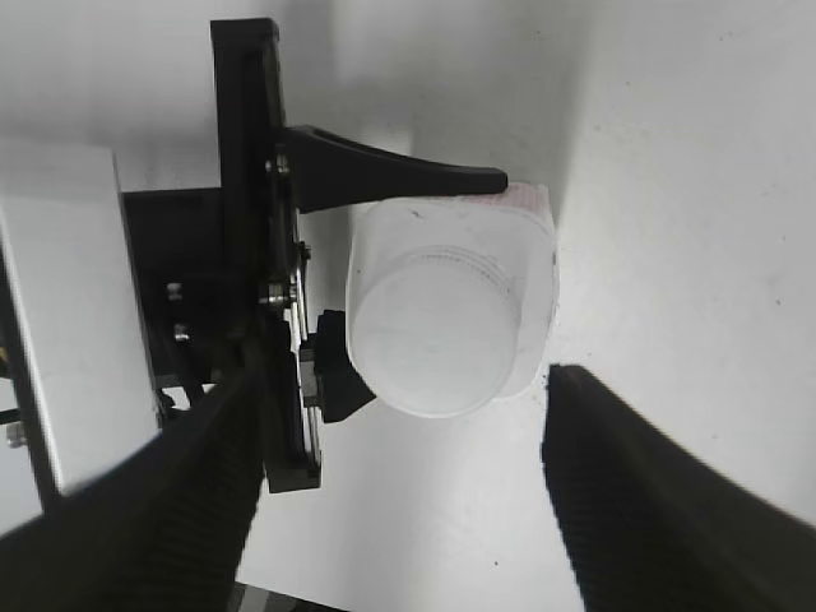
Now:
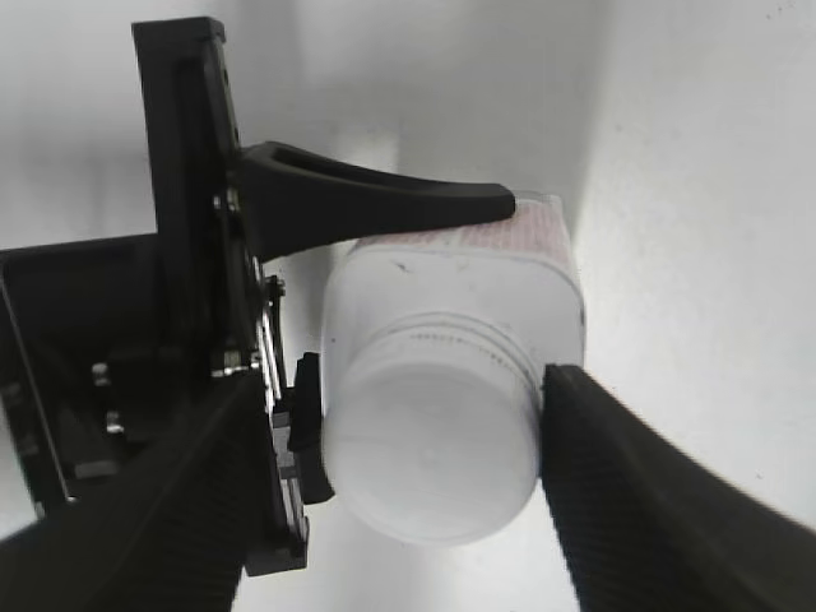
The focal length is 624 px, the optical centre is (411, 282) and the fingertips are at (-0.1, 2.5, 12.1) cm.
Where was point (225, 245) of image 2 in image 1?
[273, 201]
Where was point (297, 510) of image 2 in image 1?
[314, 440]
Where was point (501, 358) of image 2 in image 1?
[489, 276]
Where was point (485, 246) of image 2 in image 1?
[480, 202]
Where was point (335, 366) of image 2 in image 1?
[360, 289]
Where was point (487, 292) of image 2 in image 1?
[481, 234]
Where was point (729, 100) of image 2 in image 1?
[692, 107]
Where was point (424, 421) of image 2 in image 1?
[430, 314]
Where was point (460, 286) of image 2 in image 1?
[460, 228]
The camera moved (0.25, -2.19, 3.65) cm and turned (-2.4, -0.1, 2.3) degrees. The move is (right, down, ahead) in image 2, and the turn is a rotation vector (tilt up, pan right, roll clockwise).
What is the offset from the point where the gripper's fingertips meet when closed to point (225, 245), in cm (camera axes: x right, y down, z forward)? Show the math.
Same point in image 1: (273, 201)
Lens distortion: small
Corrected for the turn = (273, 201) rotated by (2.4, 0.1, -2.3) degrees = (270, 180)
Disparity in y = 180 − 245 = -65 px
Pixels from centre = 180 − 282 = -102 px
Depth = (focal length × move down − pixels from centre × move ahead) ÷ disparity = (624 × (-2.19) − (-102) × 3.65) ÷ (-65) = (-1366.56 − (-372.3)) ÷ (-65) = -994.26 ÷ (-65) = 15.3 cm
Right of the camera = (x − centre x) × depth ÷ focal length = (225 − 411) × 15.3 ÷ 624 = -4.6 cm
Down from the camera = (y − centre y) × depth ÷ focal length = (245 − 282) × 15.3 ÷ 624 = -0.9 cm
From the fingertips = (right, down, depth) − fingertips = (-4.6, -0.9, 15.3) − (-0.1, 2.5, 12.1) = (-4.5, -3.4, 3.2) cm
Would the fingertips close on that exact spot? no
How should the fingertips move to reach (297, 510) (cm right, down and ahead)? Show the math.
Same point in image 1: (314, 440)
Lens distortion: small
Corrected for the turn = (314, 440) rotated by (2.4, 0.1, -2.3) degrees = (322, 416)
Disparity in y = 416 − 510 = -94 px
Pixels from centre = 416 − 282 = 134 px
Depth = (focal length × move down − pixels from centre × move ahead) ÷ disparity = (624 × (-2.19) − 134 × 3.65) ÷ (-94) = (-1366.56 − 489.1) ÷ (-94) = -1855.66 ÷ (-94) = 19.7 cm
Right of the camera = (x − centre x) × depth ÷ focal length = (297 − 411) × 19.7 ÷ 624 = -3.6 cm
Down from the camera = (y − centre y) × depth ÷ focal length = (510 − 282) × 19.7 ÷ 624 = 7.2 cm
From the fingertips = (right, down, depth) − fingertips = (-3.6, 7.2, 19.7) − (-0.1, 2.5, 12.1) = (-3.5, 4.7, 7.6) cm
Would the fingertips close on that exact spot? no
